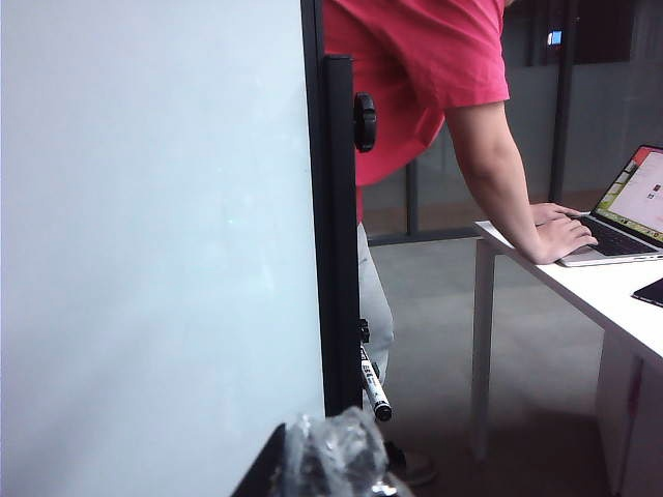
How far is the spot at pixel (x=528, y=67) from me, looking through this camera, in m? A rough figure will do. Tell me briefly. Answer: The depth is 3.07 m.
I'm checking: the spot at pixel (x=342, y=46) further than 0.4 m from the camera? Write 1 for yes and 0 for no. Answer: 1
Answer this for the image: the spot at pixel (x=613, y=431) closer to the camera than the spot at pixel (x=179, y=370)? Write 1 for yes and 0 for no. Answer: 0
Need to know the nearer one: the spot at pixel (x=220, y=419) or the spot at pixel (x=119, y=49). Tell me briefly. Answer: The spot at pixel (x=119, y=49).
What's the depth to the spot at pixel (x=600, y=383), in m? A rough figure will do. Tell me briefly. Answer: About 1.55 m from the camera.
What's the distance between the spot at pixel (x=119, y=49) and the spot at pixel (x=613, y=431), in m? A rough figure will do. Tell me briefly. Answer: I'd say 1.53 m.
